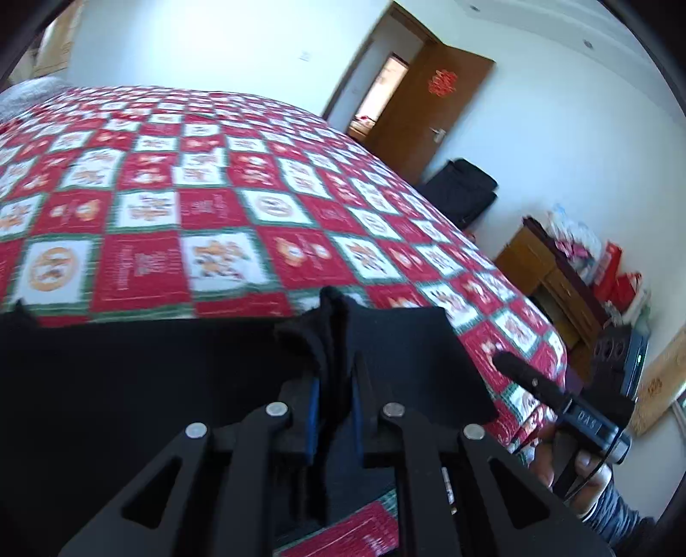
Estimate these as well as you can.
The wooden door near [432, 115] appears at a camera distance of 2039 mm.
From where the picture was taken, the pants near [142, 385] is about 112 mm away.
Relative to the camera, pixel [326, 219] sits at a depth of 369 mm.
The 3D distance between pixel [156, 350] and the pants near [142, 385] comes to 25 mm.
The distance from the camera to pixel [267, 236] is 278 mm.
